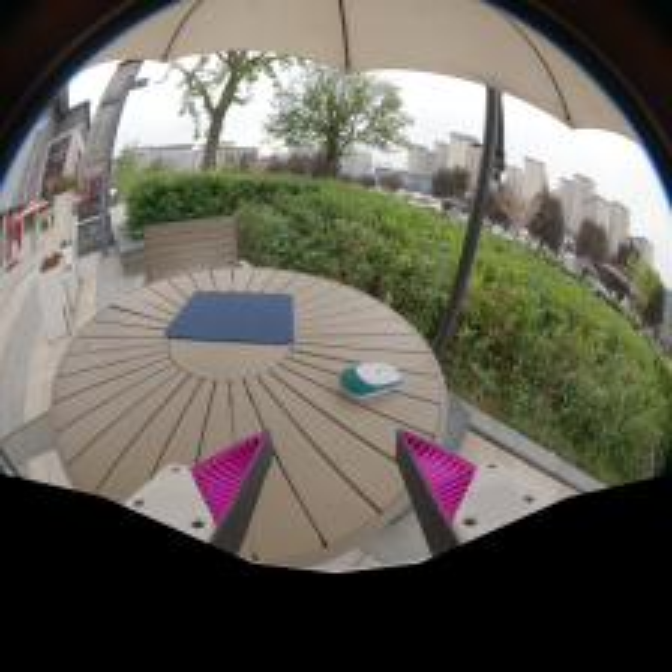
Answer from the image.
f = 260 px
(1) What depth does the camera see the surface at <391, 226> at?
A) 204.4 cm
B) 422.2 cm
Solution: A) 204.4 cm
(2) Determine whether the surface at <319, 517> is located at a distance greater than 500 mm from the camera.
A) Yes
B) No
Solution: B) No
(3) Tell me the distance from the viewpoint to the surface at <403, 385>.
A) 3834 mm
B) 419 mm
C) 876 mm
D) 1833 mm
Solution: B) 419 mm
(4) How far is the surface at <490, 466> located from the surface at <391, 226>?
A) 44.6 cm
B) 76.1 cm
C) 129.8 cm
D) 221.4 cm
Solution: D) 221.4 cm
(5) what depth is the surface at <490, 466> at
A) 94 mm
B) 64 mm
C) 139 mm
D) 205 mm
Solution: A) 94 mm
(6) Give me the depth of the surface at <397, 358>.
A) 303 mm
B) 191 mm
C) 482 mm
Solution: C) 482 mm
